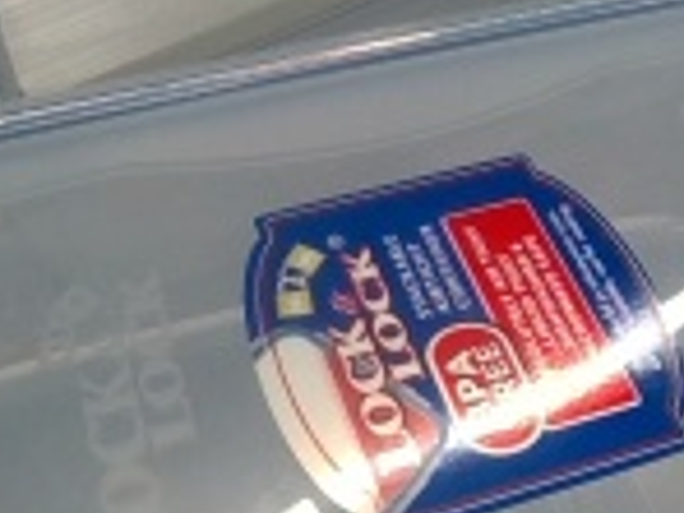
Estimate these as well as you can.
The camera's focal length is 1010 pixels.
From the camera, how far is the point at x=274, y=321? 21.6 centimeters
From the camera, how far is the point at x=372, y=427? 20.0 centimeters
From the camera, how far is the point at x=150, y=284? 22.2 centimeters
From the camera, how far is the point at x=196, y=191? 23.8 centimeters
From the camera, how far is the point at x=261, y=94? 25.9 centimeters
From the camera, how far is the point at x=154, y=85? 25.4 centimeters
